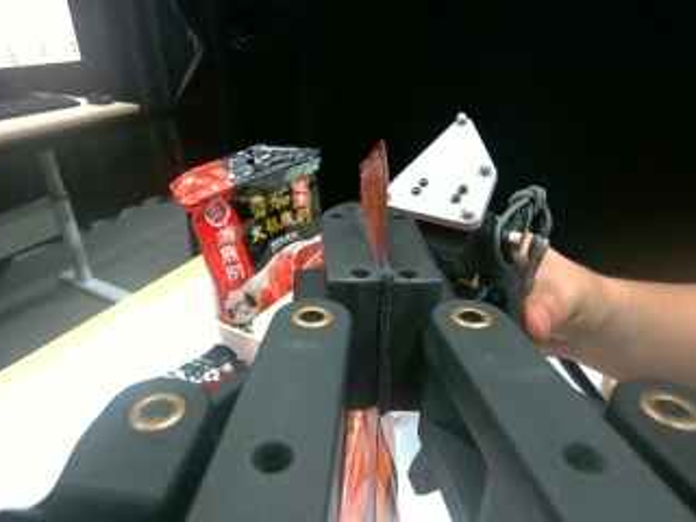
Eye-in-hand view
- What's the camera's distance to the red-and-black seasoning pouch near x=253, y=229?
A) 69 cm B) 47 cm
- B
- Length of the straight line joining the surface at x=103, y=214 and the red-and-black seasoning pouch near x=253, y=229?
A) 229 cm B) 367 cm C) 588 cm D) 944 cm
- A
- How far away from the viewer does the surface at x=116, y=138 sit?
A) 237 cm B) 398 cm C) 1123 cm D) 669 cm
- A
